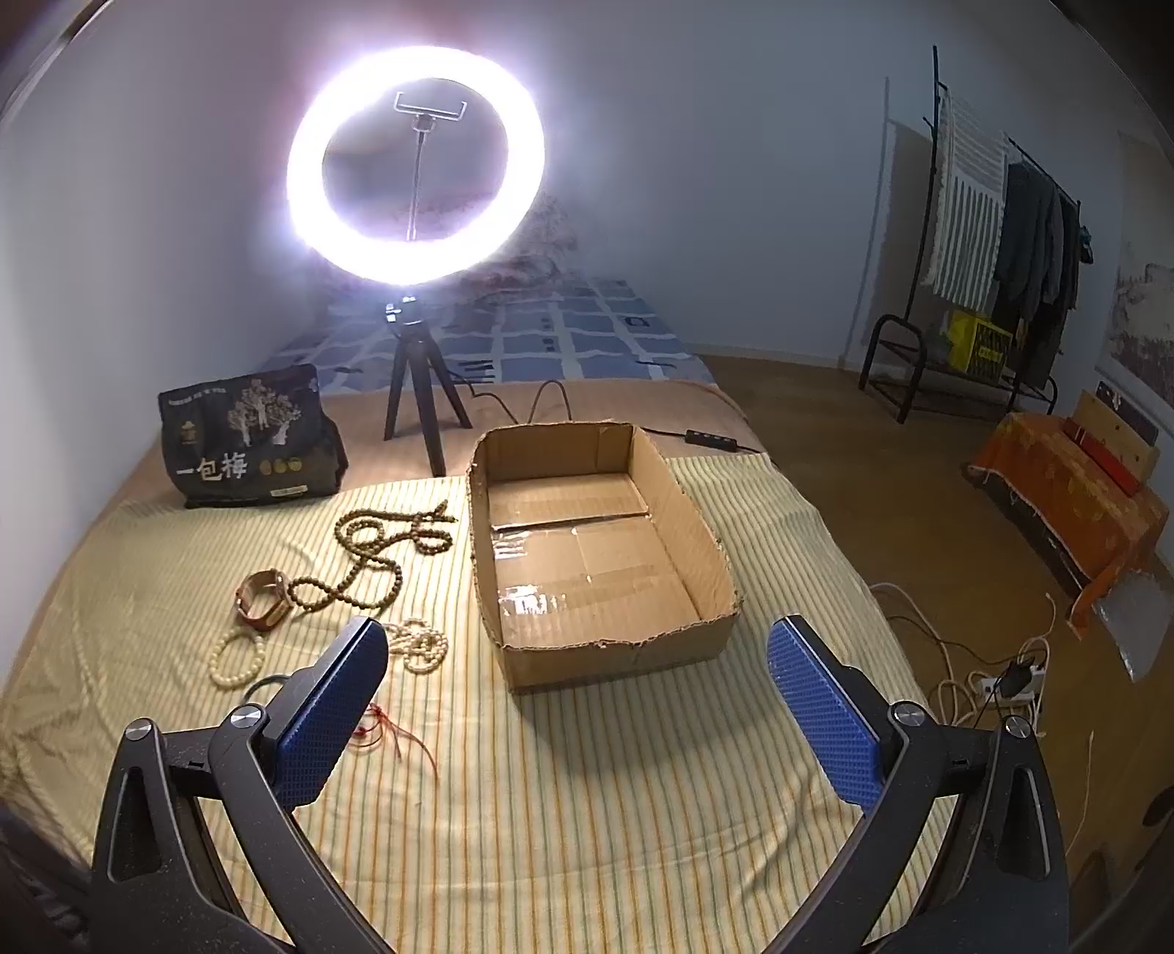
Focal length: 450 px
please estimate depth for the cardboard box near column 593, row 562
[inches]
Approx. 15.3 inches
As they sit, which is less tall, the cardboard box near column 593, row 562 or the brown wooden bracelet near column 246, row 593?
The brown wooden bracelet
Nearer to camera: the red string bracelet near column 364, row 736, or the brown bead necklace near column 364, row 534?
The red string bracelet
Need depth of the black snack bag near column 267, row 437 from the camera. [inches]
Approx. 16.0 inches
